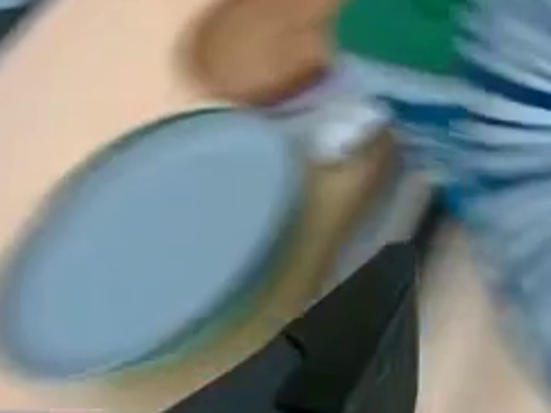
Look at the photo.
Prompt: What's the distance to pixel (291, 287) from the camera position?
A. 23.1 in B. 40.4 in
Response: A. 23.1 in

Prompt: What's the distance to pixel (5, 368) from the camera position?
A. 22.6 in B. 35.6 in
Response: A. 22.6 in

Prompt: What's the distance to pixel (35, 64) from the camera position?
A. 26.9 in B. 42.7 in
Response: B. 42.7 in

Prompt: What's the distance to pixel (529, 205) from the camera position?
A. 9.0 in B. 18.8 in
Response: A. 9.0 in

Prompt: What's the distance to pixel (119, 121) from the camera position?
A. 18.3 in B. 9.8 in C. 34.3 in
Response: C. 34.3 in

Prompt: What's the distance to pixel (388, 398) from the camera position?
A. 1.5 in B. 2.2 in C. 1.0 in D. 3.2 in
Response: D. 3.2 in

